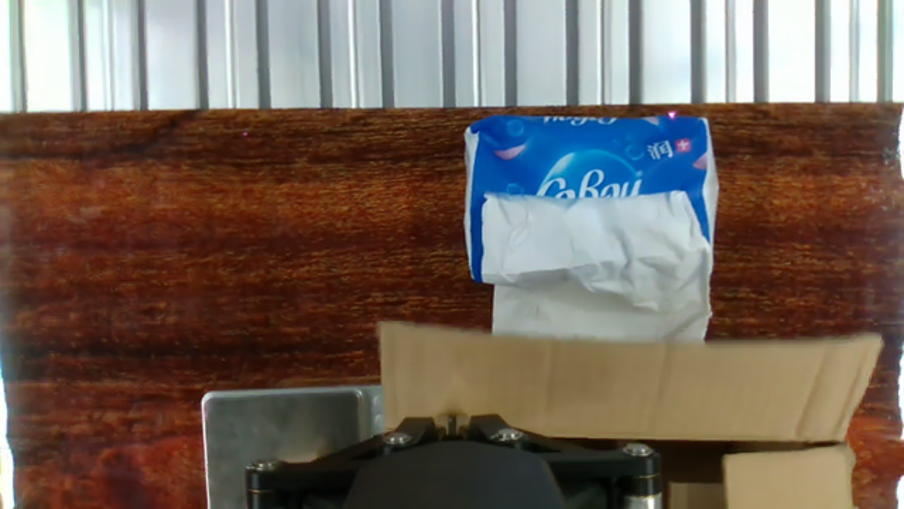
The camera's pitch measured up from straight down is 2 deg.
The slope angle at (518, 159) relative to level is 21 deg.
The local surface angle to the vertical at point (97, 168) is 90 deg.
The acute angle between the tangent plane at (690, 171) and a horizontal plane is 18 deg.
